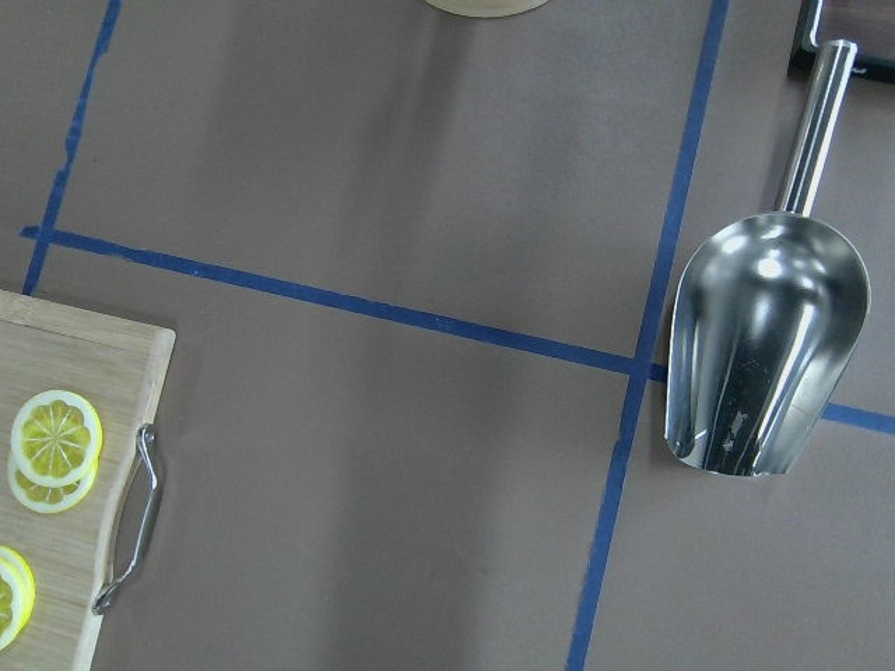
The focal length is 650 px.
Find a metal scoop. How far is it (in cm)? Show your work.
Position in the image: (761, 343)
Endpoints: (721, 229), (870, 304)
Apparent size = sqrt((870 - 721)^2 + (304 - 229)^2) = 167 px
Actual size ≈ 8.5 cm
Distance = focal length * actual size / apparent size = 650 * 8.5 / 167 = 33.1 cm
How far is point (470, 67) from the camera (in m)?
0.42
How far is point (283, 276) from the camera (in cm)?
41.6
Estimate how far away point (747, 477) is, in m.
0.37
